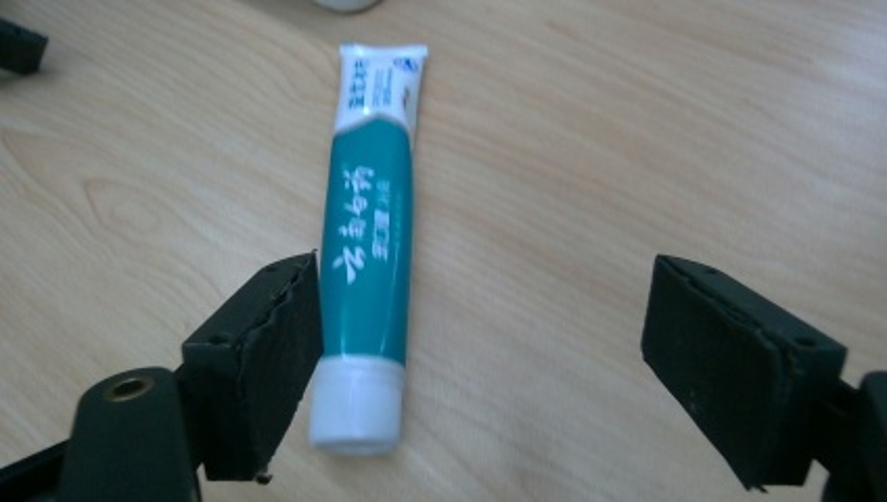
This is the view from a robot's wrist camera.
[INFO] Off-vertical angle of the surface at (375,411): 59°
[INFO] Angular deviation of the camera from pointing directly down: 30°
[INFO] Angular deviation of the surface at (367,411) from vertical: 68°
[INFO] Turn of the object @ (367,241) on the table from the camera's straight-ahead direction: 6°
